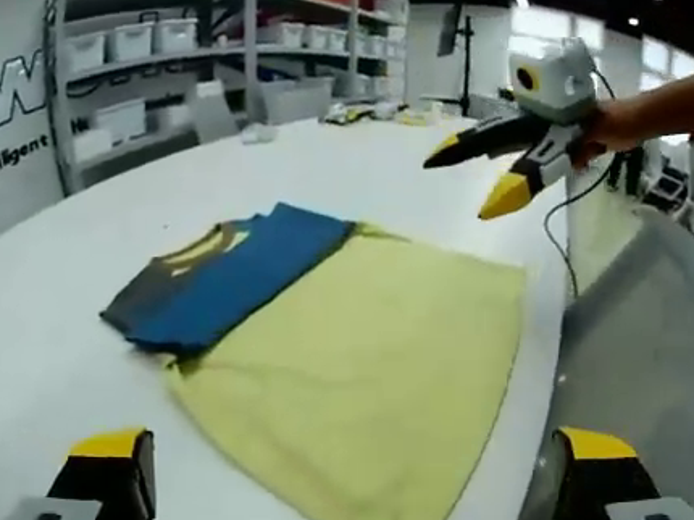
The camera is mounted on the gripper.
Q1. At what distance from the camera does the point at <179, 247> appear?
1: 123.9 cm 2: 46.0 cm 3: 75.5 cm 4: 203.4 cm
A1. 2

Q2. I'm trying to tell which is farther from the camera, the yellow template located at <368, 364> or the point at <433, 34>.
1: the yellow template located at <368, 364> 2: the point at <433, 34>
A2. 2

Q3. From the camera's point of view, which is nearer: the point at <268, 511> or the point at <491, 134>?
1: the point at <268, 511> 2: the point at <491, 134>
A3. 1

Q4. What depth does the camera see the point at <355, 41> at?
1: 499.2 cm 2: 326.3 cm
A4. 2

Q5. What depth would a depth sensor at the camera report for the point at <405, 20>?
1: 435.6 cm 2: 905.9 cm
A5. 1

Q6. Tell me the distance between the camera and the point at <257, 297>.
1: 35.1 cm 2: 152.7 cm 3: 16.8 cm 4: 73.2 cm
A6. 1

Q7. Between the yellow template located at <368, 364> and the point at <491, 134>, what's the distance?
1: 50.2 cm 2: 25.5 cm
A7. 2

